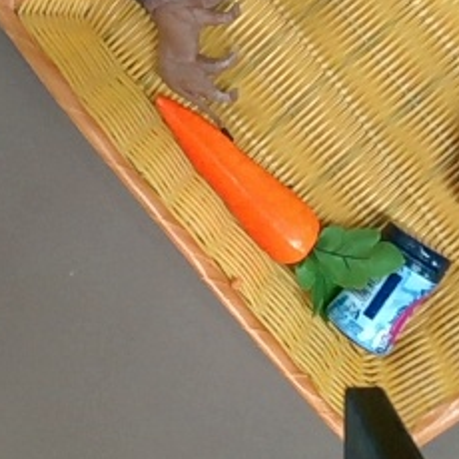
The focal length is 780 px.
the carrot near 278,220 physical width: 0.033 metres
the carrot near 278,220 longest visible dimension: 0.143 metres
the carrot near 278,220 distance to camera: 0.502 metres
sensor-to-yellow wicker tray near 438,0 distance: 0.509 metres
